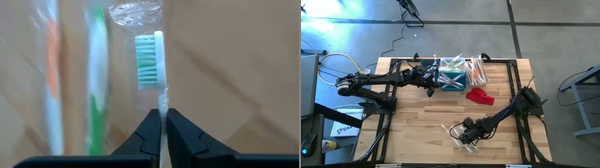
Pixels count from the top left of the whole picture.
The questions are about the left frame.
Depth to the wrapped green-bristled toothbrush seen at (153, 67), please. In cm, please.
11.4 cm.
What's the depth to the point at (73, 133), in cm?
14.6 cm.
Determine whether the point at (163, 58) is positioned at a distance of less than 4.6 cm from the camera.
No.
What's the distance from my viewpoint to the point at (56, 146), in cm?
14.7 cm.
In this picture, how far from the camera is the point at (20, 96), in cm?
15.8 cm.
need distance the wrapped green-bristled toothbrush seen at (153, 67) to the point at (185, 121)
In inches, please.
1.6 in.
